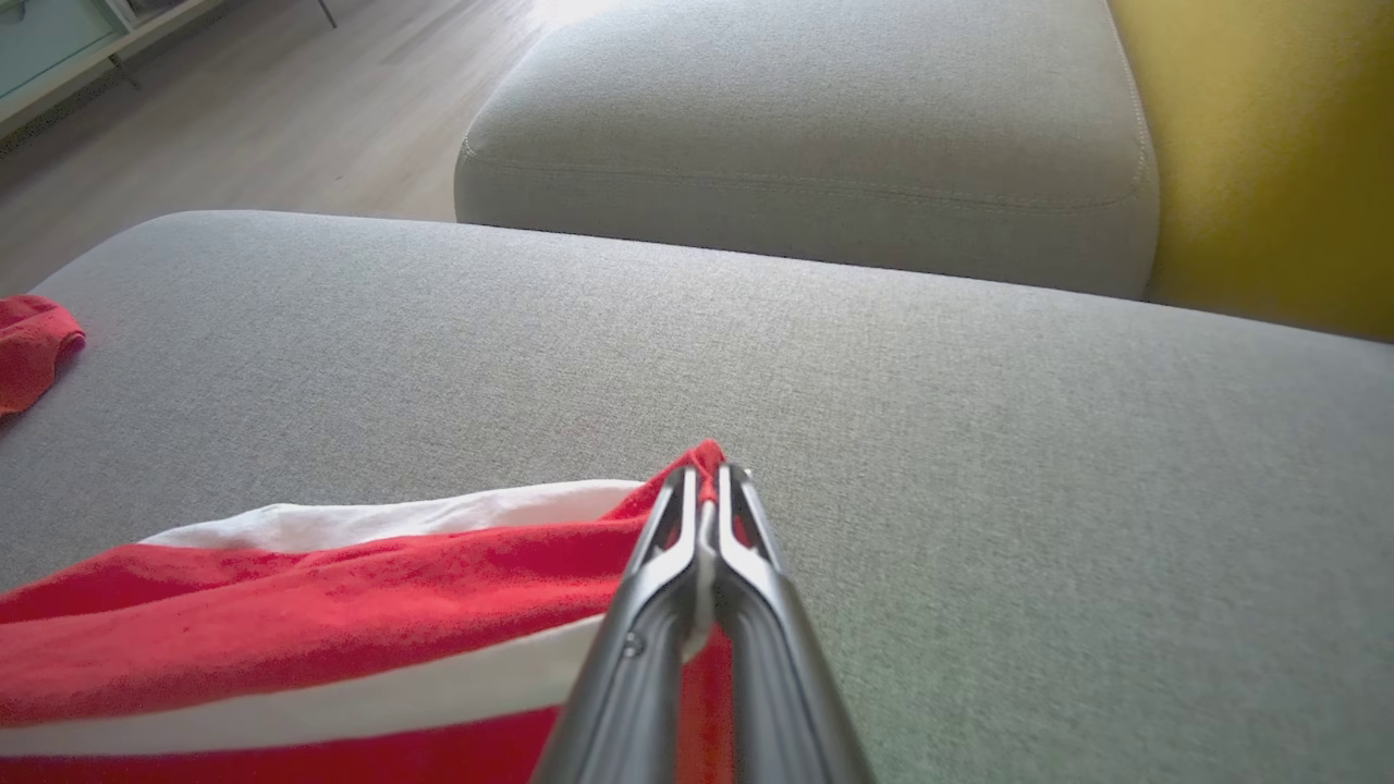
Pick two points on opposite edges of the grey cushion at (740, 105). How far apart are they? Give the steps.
Real size ≈ 51.2 cm
Endpoints: (506, 79), (1152, 153)
Apparent size = √((1152 − 506)² + (153 − 79)²) = 650 px
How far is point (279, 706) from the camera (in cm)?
11.2
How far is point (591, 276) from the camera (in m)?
0.275
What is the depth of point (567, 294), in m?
0.265
